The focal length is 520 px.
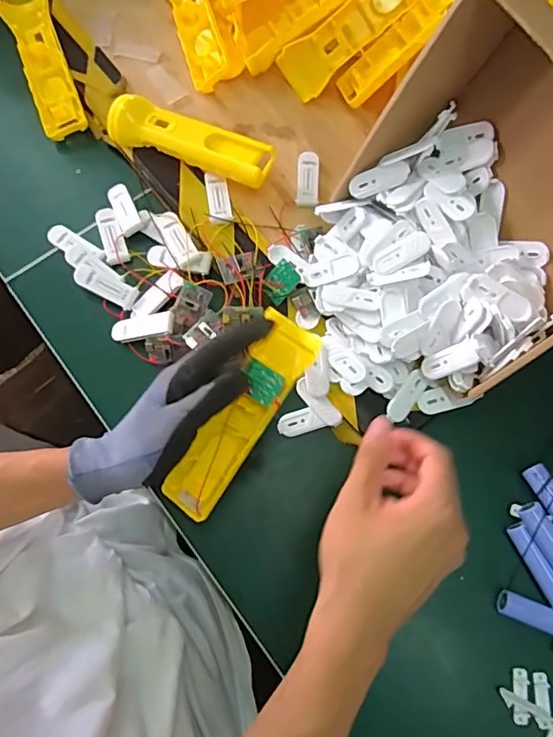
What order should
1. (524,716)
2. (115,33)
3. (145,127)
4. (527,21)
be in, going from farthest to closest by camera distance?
(115,33)
(145,127)
(524,716)
(527,21)

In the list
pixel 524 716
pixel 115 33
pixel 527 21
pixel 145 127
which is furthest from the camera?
pixel 115 33

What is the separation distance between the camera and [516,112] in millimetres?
374

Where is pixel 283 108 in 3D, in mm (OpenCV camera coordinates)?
(7, -258, 519)

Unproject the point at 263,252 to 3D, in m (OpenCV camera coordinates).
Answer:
(-0.012, -0.105, 0.472)

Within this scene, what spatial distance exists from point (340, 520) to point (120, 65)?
0.50m

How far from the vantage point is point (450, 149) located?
16.30 inches

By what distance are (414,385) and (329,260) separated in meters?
0.13

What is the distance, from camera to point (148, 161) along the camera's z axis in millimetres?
506

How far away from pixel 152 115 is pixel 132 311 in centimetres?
18.5

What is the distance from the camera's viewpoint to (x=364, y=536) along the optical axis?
0.32m

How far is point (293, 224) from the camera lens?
0.48 meters

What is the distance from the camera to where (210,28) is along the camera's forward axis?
51.1cm

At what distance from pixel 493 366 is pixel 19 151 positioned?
513 millimetres

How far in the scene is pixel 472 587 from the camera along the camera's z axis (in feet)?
1.37

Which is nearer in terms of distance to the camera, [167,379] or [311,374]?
[167,379]

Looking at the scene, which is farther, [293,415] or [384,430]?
[293,415]

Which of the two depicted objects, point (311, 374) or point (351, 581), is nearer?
point (351, 581)

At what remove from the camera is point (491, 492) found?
435mm

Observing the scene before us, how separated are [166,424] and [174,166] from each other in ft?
0.89

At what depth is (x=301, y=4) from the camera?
1.657ft

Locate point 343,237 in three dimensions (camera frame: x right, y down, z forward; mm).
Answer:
(58, -113, 451)

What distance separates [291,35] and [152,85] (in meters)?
0.15
